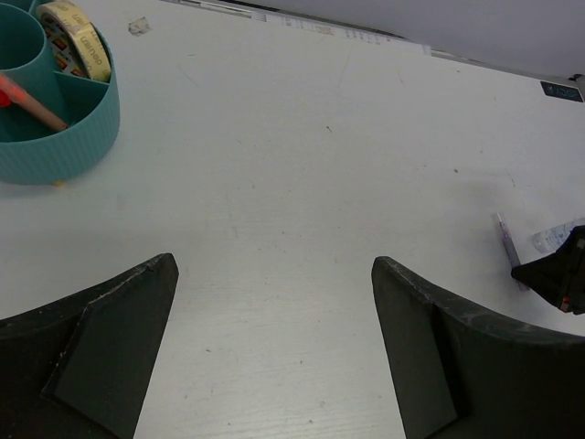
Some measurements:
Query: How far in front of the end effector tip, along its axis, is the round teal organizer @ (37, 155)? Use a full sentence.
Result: The fingertips would draw level with the round teal organizer after a forward move of 133 mm.
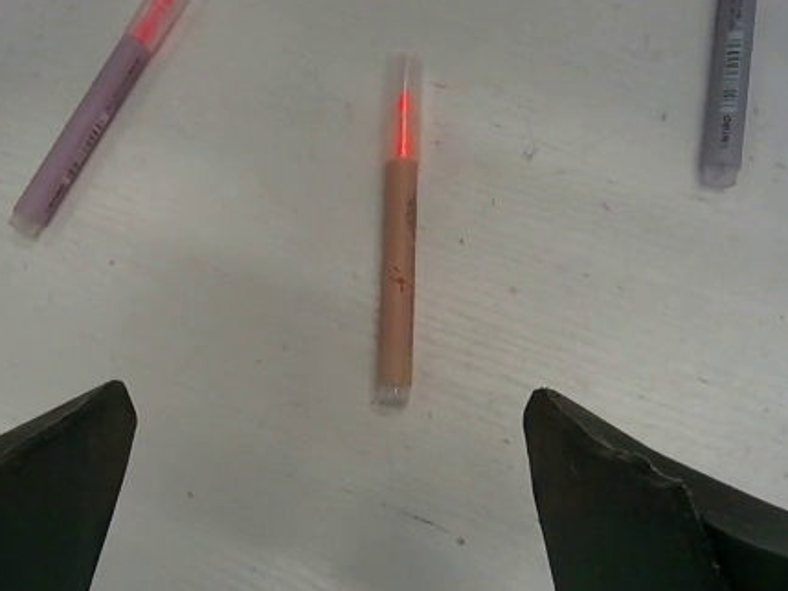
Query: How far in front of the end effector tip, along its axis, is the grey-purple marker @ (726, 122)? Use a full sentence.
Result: The fingertips would draw level with the grey-purple marker @ (726, 122) after a forward move of 118 mm.
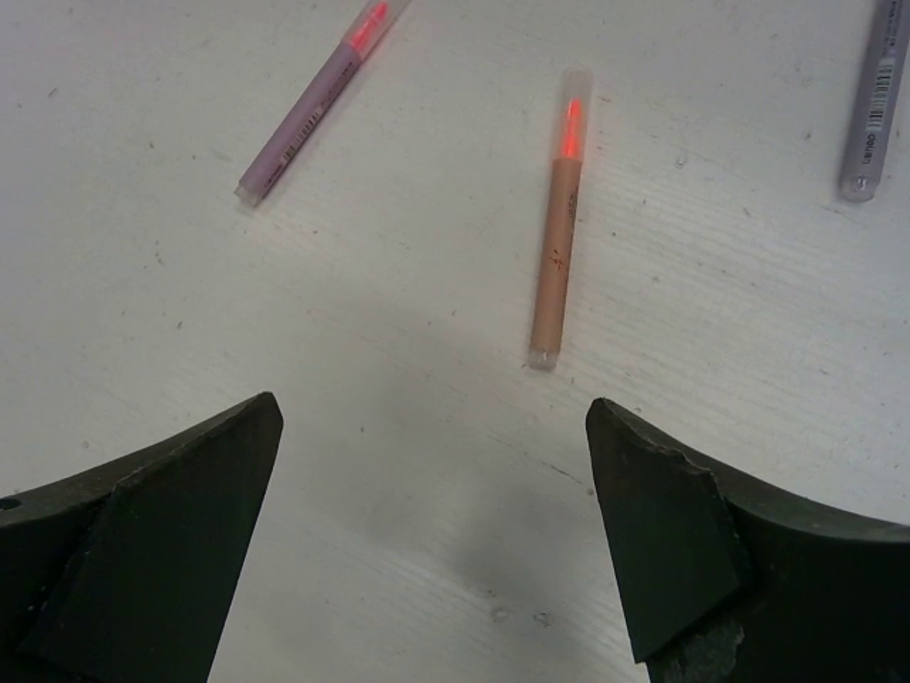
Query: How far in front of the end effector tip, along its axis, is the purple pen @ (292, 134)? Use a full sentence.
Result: The fingertips would draw level with the purple pen @ (292, 134) after a forward move of 141 mm.
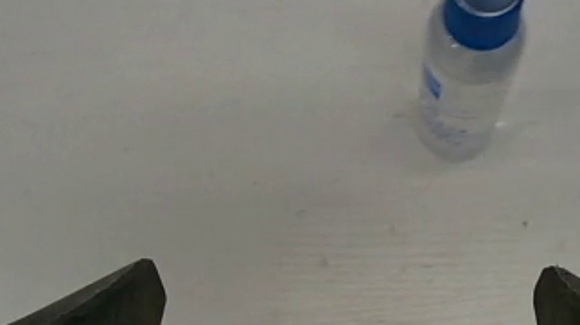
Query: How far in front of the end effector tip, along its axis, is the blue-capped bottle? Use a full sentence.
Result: The fingertips would draw level with the blue-capped bottle after a forward move of 84 mm.
